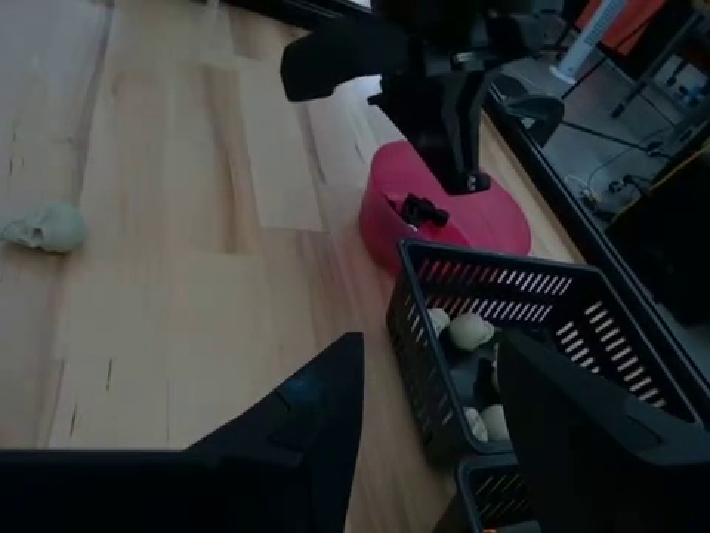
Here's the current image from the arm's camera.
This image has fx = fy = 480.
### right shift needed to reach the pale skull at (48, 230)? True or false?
false

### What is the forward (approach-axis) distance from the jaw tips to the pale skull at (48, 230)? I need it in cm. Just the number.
10.5

